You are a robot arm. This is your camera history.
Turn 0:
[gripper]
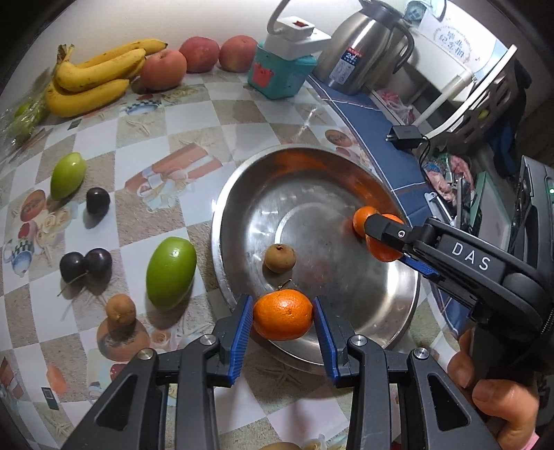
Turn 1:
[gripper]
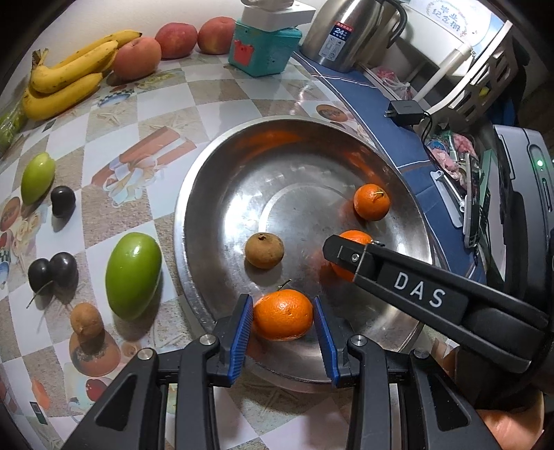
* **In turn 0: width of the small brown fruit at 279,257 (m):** 0.03
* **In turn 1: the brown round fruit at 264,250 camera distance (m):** 0.14
